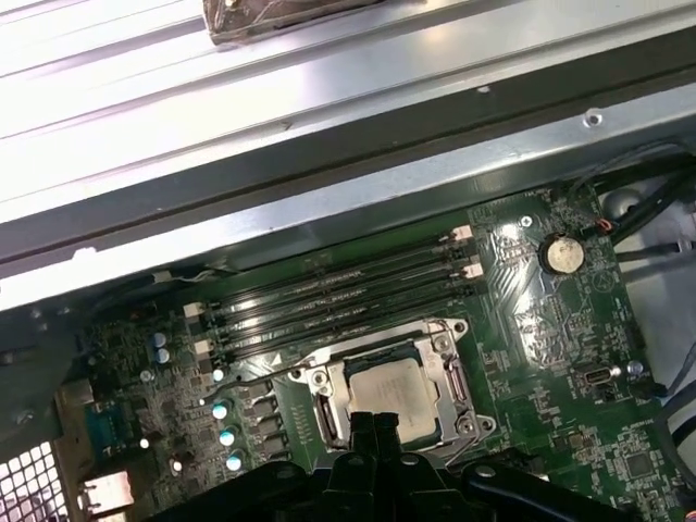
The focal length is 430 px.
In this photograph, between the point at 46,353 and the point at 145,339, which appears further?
the point at 145,339

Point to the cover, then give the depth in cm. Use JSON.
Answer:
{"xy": [454, 375], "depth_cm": 23.2}

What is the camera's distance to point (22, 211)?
270 mm

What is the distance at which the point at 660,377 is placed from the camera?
0.25 meters

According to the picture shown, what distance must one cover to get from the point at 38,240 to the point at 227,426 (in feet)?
0.57

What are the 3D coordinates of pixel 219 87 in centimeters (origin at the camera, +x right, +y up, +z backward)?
(-8.0, 11.3, -27.3)

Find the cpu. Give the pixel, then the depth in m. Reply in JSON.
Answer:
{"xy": [383, 387], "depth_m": 0.231}

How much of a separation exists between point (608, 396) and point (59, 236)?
0.840 feet

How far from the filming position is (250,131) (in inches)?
10.79

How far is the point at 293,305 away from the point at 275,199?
5.95 inches

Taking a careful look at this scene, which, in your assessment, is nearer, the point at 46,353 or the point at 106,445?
the point at 46,353

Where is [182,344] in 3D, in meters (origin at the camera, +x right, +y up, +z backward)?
(-0.092, -0.044, -0.242)

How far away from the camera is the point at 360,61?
27.2 cm

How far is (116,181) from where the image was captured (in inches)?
10.74

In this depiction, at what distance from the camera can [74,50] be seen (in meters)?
0.27

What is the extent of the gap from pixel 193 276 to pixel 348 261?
0.08 meters

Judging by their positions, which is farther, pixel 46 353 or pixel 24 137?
pixel 24 137

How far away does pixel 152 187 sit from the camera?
93mm

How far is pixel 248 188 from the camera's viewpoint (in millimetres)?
93
